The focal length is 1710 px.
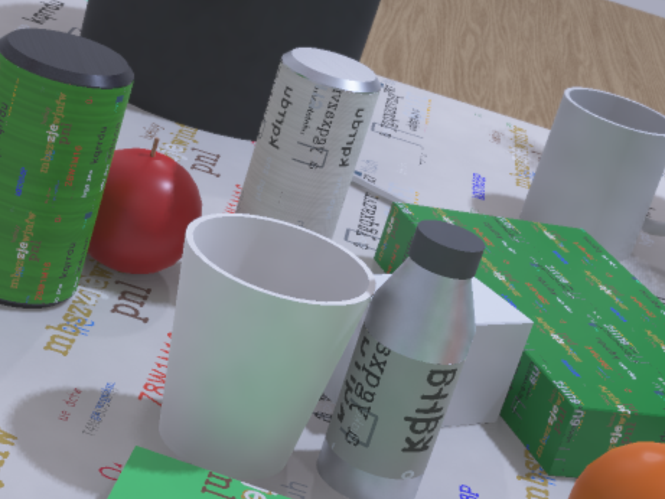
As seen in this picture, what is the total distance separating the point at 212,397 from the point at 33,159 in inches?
5.96

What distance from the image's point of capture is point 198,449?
72.9cm

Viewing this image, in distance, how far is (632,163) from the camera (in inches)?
43.59

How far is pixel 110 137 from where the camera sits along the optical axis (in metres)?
0.800

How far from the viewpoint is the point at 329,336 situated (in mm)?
707

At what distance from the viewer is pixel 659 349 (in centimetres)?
91.0

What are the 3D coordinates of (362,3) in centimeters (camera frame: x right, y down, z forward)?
(2.0, -16.5, 114.5)

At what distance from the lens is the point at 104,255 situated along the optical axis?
0.869m

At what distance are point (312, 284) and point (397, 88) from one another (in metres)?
0.625

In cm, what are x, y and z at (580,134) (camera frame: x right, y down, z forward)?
(16.0, -7.4, 111.0)

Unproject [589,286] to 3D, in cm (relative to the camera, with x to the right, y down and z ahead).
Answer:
(14.4, 2.1, 96.7)

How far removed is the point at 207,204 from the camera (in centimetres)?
101.5

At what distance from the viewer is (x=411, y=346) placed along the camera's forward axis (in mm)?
719

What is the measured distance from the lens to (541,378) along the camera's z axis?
838 millimetres
